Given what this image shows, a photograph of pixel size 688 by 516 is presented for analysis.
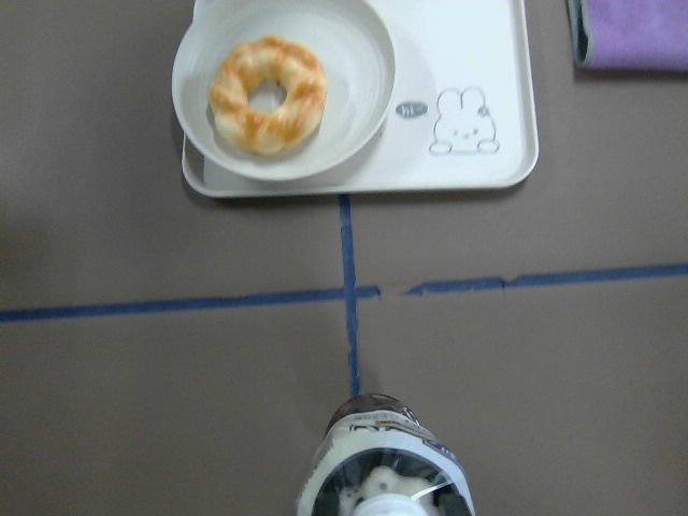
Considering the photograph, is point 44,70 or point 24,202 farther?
point 44,70

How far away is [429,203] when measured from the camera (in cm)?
43.0

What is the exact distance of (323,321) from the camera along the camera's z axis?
413mm

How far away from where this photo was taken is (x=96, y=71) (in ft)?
1.595

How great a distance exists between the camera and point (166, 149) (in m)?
0.460

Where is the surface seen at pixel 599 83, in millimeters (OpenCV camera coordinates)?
(228, -156, 445)

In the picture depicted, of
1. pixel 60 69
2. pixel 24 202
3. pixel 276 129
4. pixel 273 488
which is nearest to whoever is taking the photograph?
pixel 273 488

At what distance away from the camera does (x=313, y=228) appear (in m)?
0.432

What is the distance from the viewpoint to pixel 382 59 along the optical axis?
44.8 centimetres

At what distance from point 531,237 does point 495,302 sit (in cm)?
6.5

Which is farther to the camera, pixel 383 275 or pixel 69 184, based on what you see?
pixel 69 184

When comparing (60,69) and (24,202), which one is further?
(60,69)

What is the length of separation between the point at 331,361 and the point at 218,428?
0.344 ft

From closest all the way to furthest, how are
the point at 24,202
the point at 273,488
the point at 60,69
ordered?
the point at 273,488 < the point at 24,202 < the point at 60,69

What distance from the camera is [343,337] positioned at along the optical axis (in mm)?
409

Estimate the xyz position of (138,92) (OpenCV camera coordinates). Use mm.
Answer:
(-199, -157, 477)

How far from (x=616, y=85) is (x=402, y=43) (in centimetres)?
19.6

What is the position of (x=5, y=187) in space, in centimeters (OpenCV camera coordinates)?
(-31.7, -6.4, 46.3)

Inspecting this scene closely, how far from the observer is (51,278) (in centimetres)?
43.9

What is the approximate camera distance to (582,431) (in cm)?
38.0

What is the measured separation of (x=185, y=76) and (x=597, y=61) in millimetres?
365

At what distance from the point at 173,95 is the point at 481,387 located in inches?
14.12

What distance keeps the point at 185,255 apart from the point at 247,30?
22.2 centimetres
